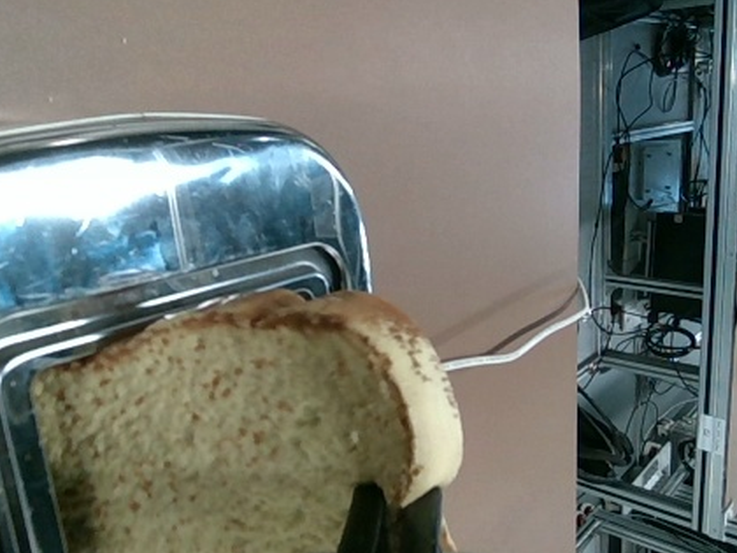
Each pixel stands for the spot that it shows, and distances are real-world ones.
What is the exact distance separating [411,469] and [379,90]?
0.388 m

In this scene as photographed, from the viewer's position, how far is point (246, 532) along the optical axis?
16.7 cm

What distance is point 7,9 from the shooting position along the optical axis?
32.2cm

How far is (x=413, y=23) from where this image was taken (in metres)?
0.509

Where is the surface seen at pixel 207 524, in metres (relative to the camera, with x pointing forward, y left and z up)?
(0.171, 0.039, -0.061)

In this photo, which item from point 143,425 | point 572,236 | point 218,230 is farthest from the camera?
point 572,236

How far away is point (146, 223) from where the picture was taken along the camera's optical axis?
184mm

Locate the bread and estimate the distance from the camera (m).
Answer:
(209, 448), 0.168 m

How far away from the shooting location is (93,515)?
0.590ft

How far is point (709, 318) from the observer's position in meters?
1.254

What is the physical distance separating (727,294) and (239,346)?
1.277m

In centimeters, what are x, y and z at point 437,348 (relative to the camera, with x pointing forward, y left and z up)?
(57.3, -5.9, -6.1)

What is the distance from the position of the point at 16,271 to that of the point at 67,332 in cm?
2.0

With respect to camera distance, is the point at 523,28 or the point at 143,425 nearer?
the point at 143,425

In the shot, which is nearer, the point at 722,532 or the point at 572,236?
the point at 572,236

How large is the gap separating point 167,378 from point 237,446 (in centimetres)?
2.4

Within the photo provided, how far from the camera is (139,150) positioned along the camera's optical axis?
0.183 metres

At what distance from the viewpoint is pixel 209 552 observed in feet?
0.563
